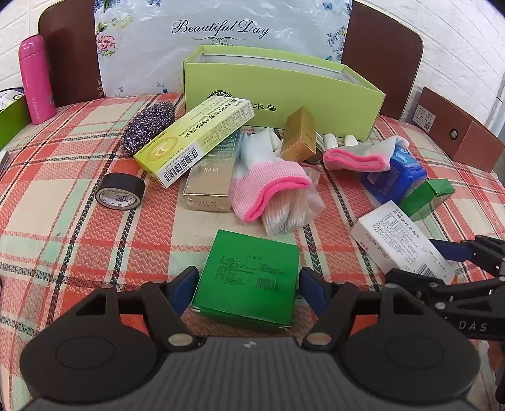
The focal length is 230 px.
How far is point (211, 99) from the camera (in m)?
0.242
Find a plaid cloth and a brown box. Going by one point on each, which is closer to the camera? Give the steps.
Plaid cloth: pixel (63, 244), depth ~ 15.6 cm
Brown box: pixel (299, 142), depth ~ 22.6 cm
Depths: 15.6 < 22.6
Closer: plaid cloth
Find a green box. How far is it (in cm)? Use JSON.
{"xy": [279, 82], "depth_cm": 25.8}
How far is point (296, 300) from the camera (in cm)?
15.3
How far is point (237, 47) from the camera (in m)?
0.342
